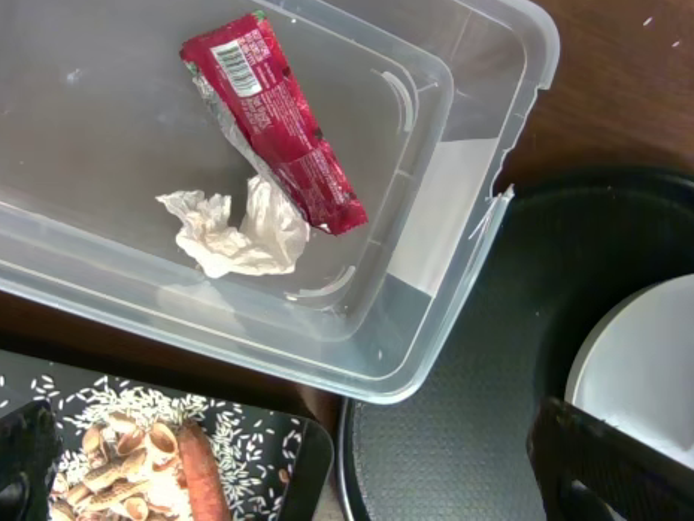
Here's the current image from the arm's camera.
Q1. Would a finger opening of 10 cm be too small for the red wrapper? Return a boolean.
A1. false

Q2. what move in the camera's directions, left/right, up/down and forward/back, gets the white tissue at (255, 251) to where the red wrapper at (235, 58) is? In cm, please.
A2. left: 1.2 cm, up: 10.8 cm and back: 0.2 cm

